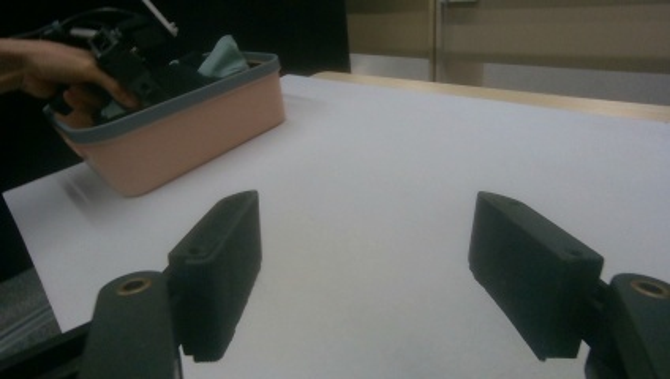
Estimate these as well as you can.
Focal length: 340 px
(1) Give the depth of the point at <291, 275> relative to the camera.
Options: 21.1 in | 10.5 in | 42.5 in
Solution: 10.5 in
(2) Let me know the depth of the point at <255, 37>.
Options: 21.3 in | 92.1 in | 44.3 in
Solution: 44.3 in
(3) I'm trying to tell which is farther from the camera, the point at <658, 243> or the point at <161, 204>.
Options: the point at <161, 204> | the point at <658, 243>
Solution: the point at <161, 204>
